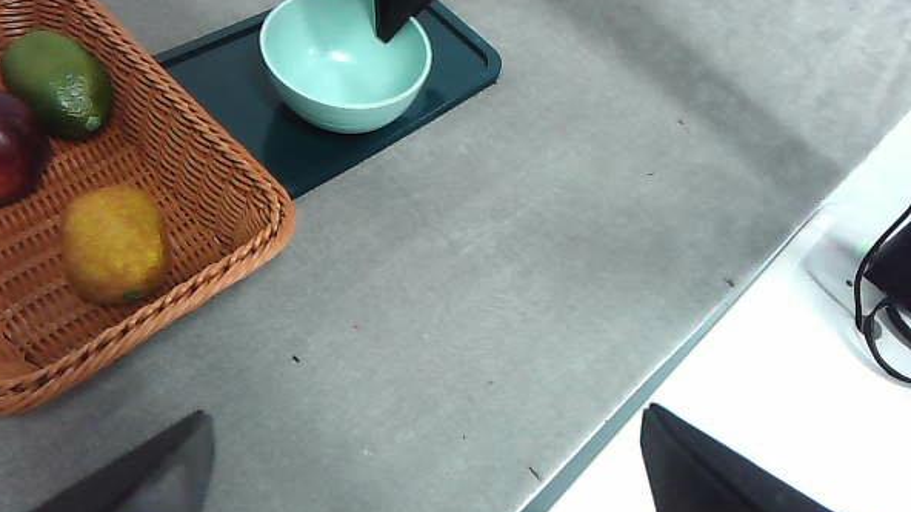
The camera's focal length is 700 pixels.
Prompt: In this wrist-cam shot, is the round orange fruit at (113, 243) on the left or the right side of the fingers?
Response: Going by the photo, left.

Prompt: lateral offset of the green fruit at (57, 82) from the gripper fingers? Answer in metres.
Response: It's 0.231 metres to the left.

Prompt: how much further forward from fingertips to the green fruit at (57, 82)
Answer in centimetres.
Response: Still 33.9 centimetres.

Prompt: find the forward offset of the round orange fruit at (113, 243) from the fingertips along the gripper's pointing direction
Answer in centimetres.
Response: That'd be 25.9 centimetres.

